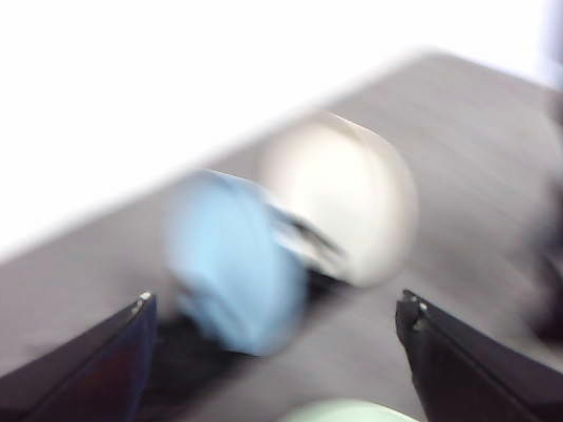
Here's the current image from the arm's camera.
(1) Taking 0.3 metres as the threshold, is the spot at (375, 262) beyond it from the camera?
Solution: yep
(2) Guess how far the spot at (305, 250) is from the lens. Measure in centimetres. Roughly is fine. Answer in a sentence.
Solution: The spot at (305, 250) has a depth from the camera of 61 centimetres.
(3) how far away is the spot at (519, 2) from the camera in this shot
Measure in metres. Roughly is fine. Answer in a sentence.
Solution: From the viewpoint of this photo, the spot at (519, 2) is 1.05 metres away.
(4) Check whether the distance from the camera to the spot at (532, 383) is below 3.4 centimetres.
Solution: nope
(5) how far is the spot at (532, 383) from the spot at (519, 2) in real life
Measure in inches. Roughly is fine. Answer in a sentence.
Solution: The actual distance between the spot at (519, 2) and the spot at (532, 383) is close to 46 inches.
